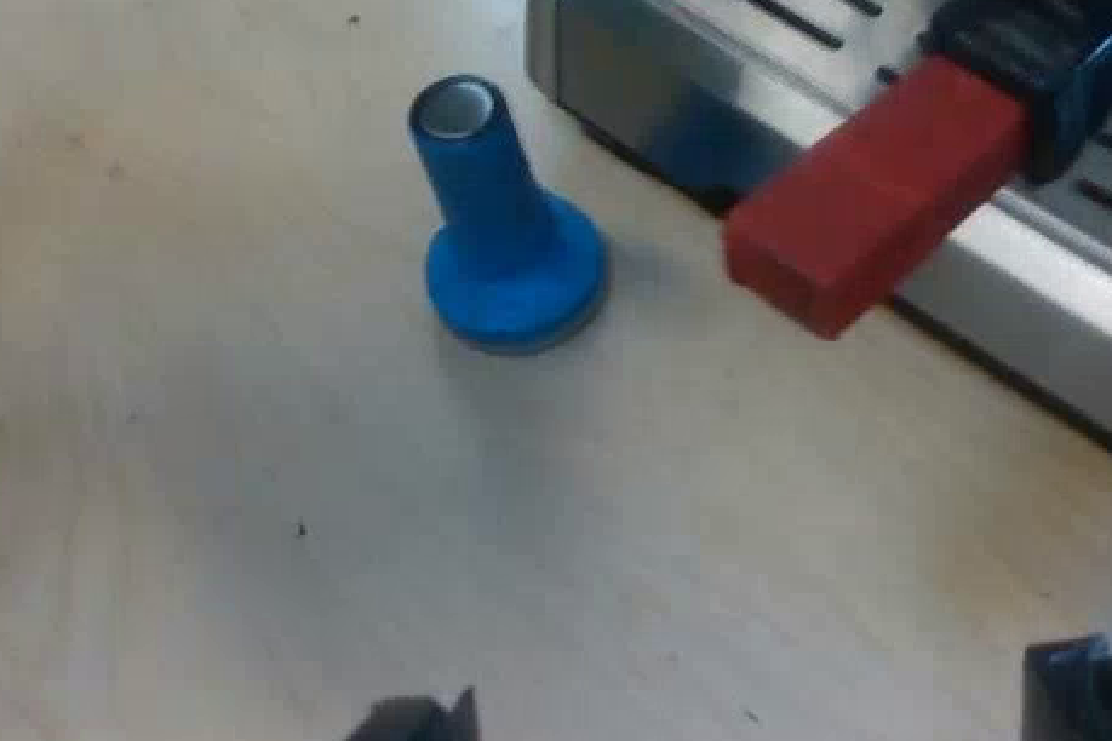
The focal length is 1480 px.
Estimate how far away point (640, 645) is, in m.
0.359
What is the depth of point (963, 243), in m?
0.350
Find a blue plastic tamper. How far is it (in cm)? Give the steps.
Location: (505, 226)
Edges: (409, 120), (563, 337)
Apparent size = √((563 − 409)² + (337 − 120)²) = 266 px
True size ≈ 7.2 cm
Depth = focal length × true size ÷ apparent size = 1480 × 7.2 ÷ 266 = 40.1 cm
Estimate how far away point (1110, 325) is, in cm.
33.2
